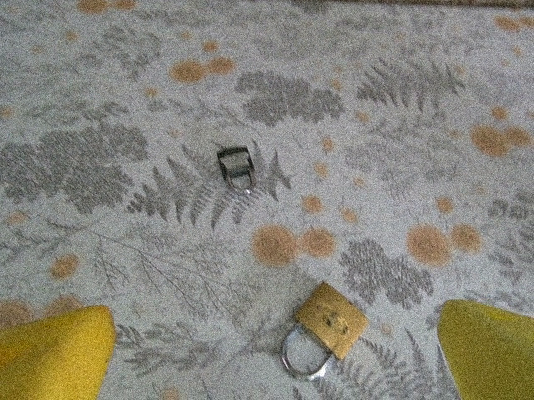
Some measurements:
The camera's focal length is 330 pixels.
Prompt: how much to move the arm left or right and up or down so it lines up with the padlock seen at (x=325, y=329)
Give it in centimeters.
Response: right by 4.0, down by 12.3

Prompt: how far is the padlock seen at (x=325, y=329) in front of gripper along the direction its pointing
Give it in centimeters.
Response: 10.8

